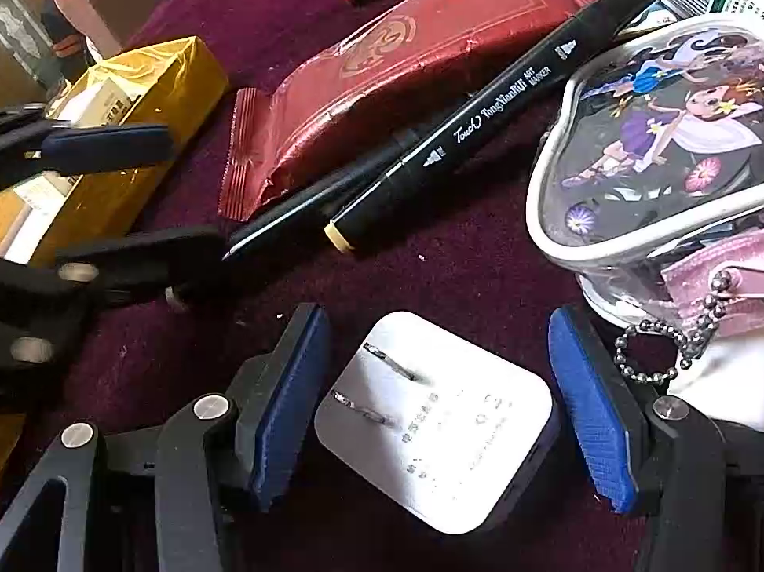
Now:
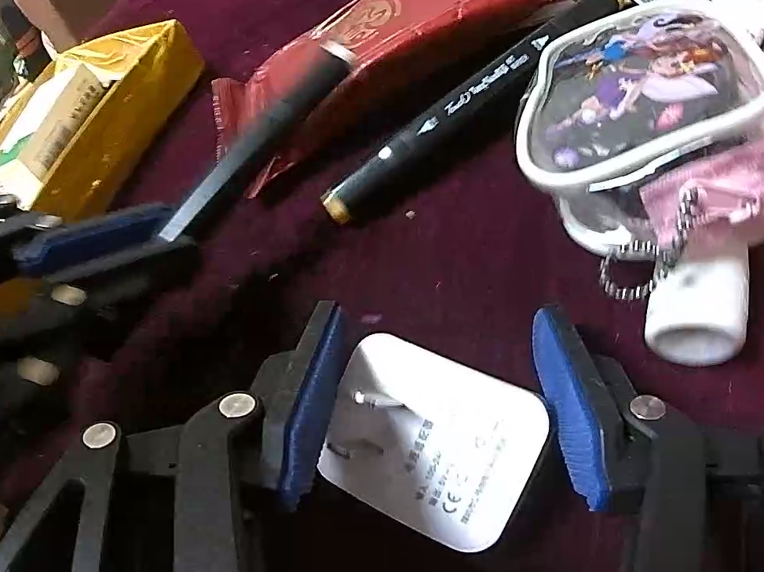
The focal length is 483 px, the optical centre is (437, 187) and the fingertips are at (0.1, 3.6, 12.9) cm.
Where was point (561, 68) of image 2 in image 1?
[586, 101]
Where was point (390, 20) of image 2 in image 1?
[401, 45]
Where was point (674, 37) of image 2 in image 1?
[714, 64]
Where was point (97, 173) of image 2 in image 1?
[120, 190]
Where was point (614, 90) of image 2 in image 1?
[642, 134]
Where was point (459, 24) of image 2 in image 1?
[472, 53]
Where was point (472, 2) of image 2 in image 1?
[486, 31]
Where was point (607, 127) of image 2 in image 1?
[631, 181]
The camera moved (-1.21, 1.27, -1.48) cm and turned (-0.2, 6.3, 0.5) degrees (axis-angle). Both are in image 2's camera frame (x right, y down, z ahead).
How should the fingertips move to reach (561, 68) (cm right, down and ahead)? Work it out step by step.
In image 1: (586, 101)
Lens distortion: small
Corrected for the turn = (586, 101) rotated by (0.2, -6.3, -0.5) degrees = (529, 101)
Parallax in y = 101 − 68 = 33 px
Pixels from centre = 101 − 187 = -86 px
Depth = (focal length × move down − pixels from centre × move ahead) ÷ parallax = (483 × 1.27 − (-86) × (-1.48)) ÷ 33 = (613.41 − 127.28) ÷ 33 = 486.13 ÷ 33 = 14.7 cm
Right of the camera ≈ 3.9 cm
Down from the camera ≈ -3.8 cm
Offset = (right, down, depth) − fingertips = (3.9, -3.8, 14.7) − (0.1, 3.6, 12.9) = (3.8, -7.4, 1.8) cm
Between the fingers? no
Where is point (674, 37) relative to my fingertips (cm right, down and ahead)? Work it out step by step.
In image 1: (714, 64)
Lens distortion: too large to triangulate
Depth ≈ 12.6 cm
Right of the camera ≈ 7.0 cm
Down from the camera ≈ -4.5 cm
Offset = (right, down, depth) − fingertips = (7.0, -4.5, 12.6) − (0.1, 3.6, 12.9) = (6.9, -8.1, -0.3) cm
Between the fingers? no
